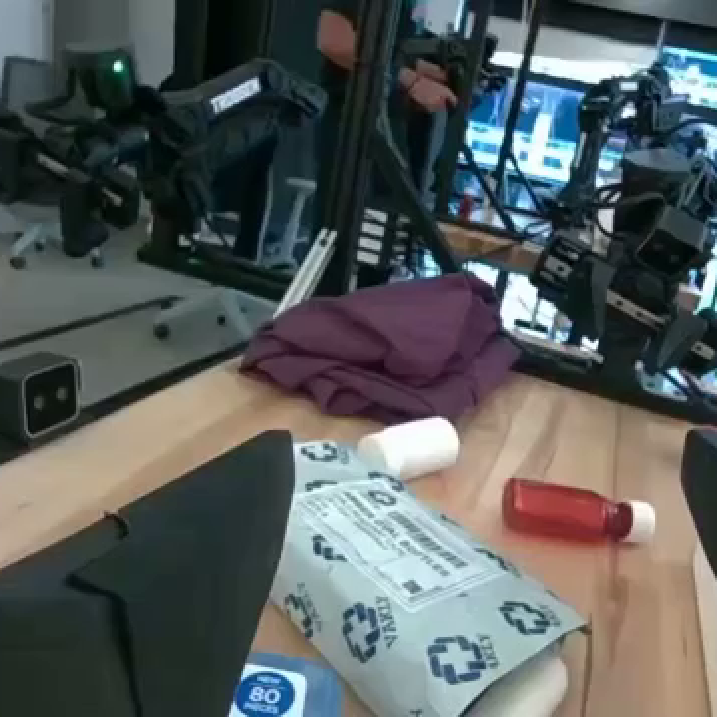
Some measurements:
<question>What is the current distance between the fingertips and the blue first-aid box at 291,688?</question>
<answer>~16.2cm</answer>
